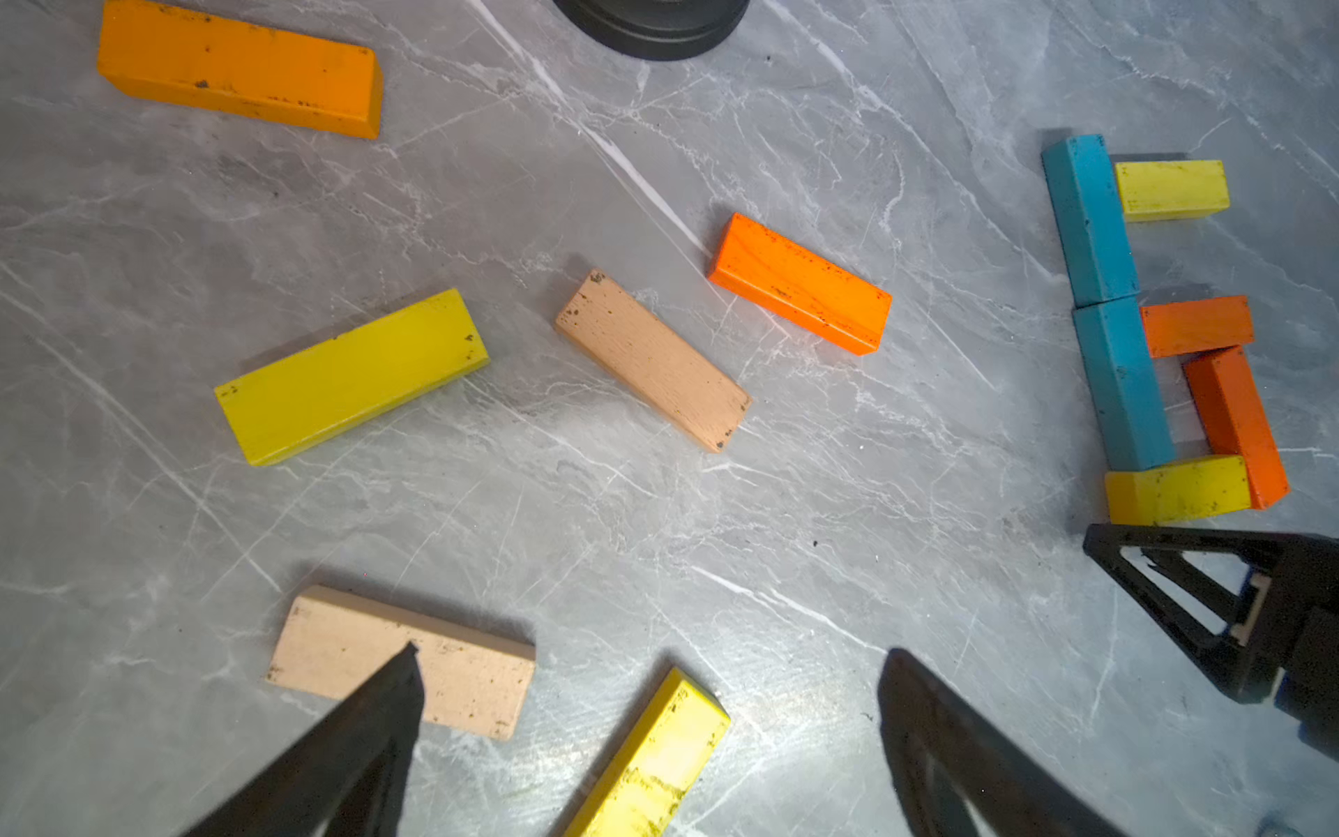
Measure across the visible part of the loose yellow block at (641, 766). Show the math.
Actual span ~ 3.2 cm
Edges: (617, 750), (685, 795)
Span in pixels = sqrt((685 - 617)**2 + (795 - 750)**2) = 82 px
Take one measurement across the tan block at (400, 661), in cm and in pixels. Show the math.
Actual span ~ 8.9 cm
Edges: (281, 631), (526, 693)
Span in pixels = sqrt((526 - 281)**2 + (693 - 631)**2) = 253 px
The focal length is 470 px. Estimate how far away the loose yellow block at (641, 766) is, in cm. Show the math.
Distance = focal length * actual span / span in pixels = 470 * 3.2 / 82 = 18.3 cm
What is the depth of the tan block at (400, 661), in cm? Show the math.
Distance = focal length * actual span / span in pixels = 470 * 8.9 / 253 = 16.5 cm
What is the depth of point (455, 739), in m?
0.187
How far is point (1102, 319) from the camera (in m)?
0.263
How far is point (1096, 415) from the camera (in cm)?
27.4
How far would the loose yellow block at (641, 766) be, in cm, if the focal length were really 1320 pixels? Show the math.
Distance = focal length * actual span / span in pixels = 1320 * 3.2 / 82 = 51.5 cm
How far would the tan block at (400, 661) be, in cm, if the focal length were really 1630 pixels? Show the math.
Distance = focal length * actual span / span in pixels = 1630 * 8.9 / 253 = 57.3 cm
